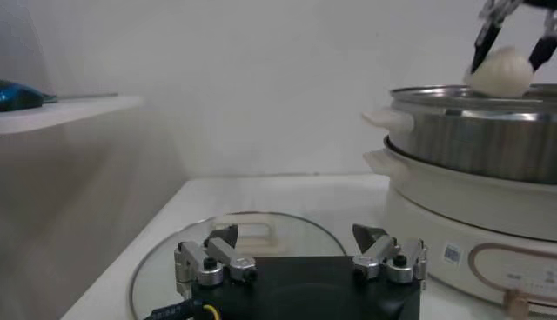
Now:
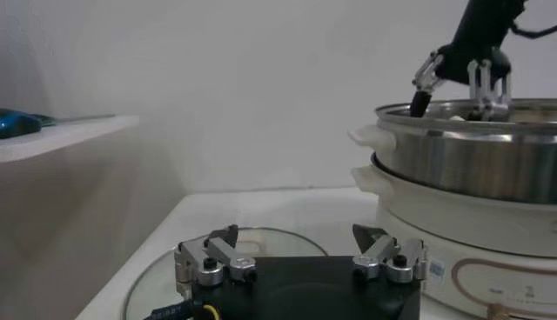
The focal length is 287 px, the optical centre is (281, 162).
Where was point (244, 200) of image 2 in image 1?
[249, 185]
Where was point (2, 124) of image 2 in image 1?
[2, 96]
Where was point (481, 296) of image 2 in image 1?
[498, 282]
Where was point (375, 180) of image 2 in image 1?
[389, 163]
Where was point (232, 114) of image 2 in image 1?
[237, 97]
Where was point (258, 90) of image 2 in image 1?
[264, 73]
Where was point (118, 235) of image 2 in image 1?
[120, 218]
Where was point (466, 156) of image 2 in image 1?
[489, 135]
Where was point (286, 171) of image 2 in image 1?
[291, 157]
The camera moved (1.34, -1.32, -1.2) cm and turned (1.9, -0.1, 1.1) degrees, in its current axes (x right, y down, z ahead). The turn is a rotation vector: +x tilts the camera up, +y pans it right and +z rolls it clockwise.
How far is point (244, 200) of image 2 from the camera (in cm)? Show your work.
Same point in image 1: (249, 185)
Lens distortion: small
Corrected for the turn = (249, 185) rotated by (-1.9, 0.1, -1.1) degrees = (250, 195)
Parallax in x = 250 − 244 = 6 px, too small to triangulate
Depth ≈ 67.5 cm
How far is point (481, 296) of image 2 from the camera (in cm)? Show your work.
Same point in image 1: (498, 282)
Lens distortion: small
Corrected for the turn = (498, 282) rotated by (-1.9, 0.1, -1.1) degrees = (504, 289)
Parallax in x = 504 − 481 = 23 px
Pixels from centre = 504 − 281 = 223 px
Depth = (focal length × move right − pixels from centre × move ahead) / parallax = (287 × 1.34 − 223 × (-1.2)) / 23 = (384.58 − (-267.6)) / 23 = 652.18 / 23 = 28.4 cm
